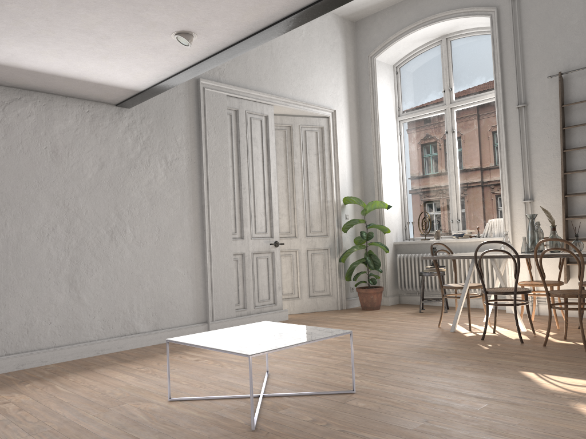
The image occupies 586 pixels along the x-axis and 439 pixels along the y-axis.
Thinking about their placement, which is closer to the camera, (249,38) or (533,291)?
(249,38)

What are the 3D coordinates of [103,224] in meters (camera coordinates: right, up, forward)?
(-1.86, -0.01, 4.97)

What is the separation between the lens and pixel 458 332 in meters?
5.11

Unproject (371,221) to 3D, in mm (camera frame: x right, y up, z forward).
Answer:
(1198, 36, 7783)

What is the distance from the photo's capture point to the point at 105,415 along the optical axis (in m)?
3.02

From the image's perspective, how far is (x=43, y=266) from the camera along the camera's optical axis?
456 centimetres

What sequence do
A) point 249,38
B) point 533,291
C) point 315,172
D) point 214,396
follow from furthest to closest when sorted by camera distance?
point 315,172 → point 533,291 → point 249,38 → point 214,396

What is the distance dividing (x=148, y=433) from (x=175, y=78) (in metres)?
2.92

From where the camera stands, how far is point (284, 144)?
719cm

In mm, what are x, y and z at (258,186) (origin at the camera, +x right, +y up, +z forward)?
(-433, 482, 6456)

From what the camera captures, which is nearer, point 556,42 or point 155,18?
point 155,18

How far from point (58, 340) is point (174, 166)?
2124mm

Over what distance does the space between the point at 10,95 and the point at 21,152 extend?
0.51 metres

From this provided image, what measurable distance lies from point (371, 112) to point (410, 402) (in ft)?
18.0

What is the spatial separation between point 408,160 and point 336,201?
1418mm

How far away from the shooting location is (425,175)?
7682 millimetres

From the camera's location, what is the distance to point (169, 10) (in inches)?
125

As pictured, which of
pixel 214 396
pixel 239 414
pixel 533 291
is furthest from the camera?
pixel 533 291

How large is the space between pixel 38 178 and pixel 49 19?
1796 mm

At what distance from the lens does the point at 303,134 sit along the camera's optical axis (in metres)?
7.30

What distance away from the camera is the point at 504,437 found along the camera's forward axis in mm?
2408

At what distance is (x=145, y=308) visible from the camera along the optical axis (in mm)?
5221

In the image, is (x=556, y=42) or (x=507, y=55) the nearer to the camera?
(x=556, y=42)
